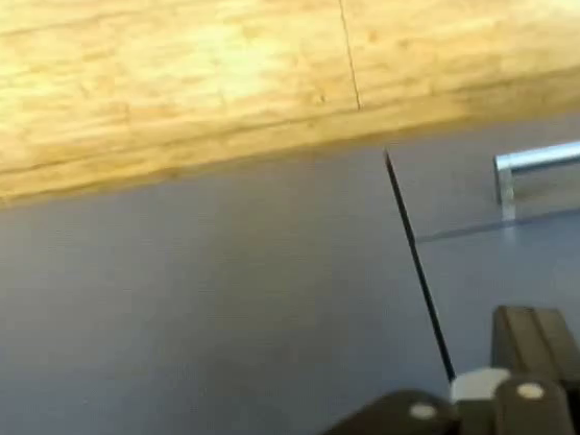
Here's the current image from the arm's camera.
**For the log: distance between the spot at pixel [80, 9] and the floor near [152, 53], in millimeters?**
Looks like 78 millimeters.

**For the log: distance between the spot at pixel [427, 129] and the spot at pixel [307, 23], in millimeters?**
Looks like 174 millimeters.

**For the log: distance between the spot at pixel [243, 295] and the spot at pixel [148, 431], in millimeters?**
Looks like 138 millimeters.

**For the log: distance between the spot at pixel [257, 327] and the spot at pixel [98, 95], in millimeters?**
Looks like 459 millimeters.

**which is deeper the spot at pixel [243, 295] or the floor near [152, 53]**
The floor near [152, 53], by depth.

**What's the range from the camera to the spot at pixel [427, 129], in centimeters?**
It's roughly 85.7 centimeters from the lens.

